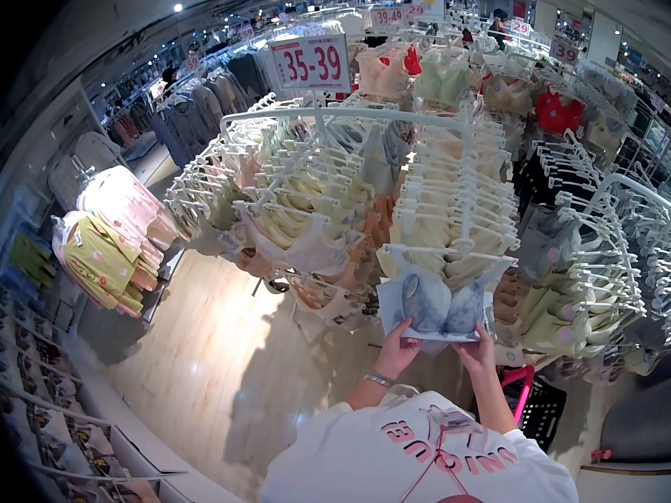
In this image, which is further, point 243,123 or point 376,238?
point 376,238

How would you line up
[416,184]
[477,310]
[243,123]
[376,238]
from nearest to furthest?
[477,310] → [416,184] → [243,123] → [376,238]

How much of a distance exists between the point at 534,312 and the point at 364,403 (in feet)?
1.52

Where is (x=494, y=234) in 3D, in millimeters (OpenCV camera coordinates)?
(321, -37, 453)

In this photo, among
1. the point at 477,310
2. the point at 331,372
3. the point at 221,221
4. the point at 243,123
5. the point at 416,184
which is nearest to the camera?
the point at 477,310

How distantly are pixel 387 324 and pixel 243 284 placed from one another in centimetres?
159.6

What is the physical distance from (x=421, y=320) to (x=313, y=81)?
60.3 cm

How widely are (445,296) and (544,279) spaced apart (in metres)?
0.29

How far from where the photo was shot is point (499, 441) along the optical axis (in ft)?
0.78

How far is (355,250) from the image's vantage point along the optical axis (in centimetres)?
89.5

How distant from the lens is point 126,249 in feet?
4.50

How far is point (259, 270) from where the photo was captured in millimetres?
1078

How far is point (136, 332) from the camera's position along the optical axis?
1825mm

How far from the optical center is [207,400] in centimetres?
141.6

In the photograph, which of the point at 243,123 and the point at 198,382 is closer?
the point at 243,123

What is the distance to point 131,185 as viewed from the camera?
1.44 metres

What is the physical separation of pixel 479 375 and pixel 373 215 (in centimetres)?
70.0

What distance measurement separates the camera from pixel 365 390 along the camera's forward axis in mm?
472

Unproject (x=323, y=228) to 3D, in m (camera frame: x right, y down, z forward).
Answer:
(-0.026, -0.050, 0.556)

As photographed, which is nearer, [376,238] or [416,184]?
[416,184]

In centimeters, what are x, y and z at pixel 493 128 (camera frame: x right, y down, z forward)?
(50.6, -41.5, 66.1)

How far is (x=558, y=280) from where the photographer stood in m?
0.43

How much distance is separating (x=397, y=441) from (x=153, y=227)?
2.26m
